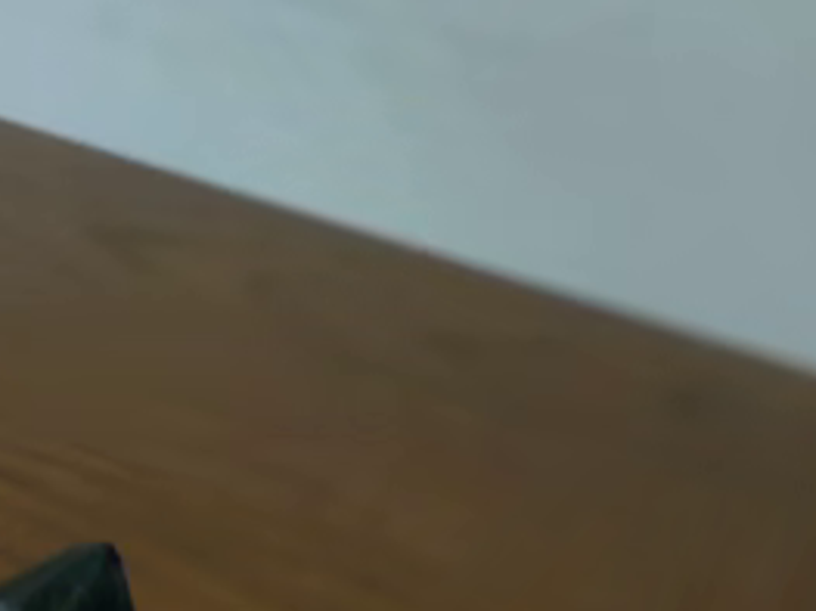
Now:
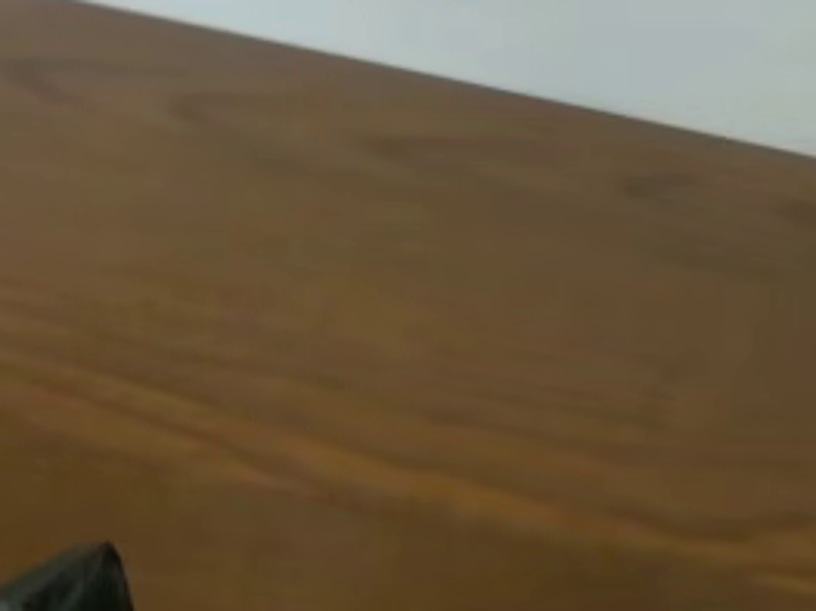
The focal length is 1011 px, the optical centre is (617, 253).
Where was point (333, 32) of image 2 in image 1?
[405, 225]
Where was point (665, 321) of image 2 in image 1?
[697, 542]
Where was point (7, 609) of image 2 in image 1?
on the gripper
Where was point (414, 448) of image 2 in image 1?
out of view
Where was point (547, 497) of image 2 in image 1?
out of view
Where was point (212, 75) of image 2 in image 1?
[289, 257]
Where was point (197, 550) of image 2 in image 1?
out of view
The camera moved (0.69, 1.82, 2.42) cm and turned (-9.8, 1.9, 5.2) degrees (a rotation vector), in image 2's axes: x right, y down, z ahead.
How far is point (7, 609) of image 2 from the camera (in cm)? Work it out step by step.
Same point in image 1: it moves with the camera, so can't triangulate
Depth by eye: about 7.8 cm
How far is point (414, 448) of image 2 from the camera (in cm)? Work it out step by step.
Same point in image 1: out of view, so can't triangulate
Depth by eye: about 33.7 cm
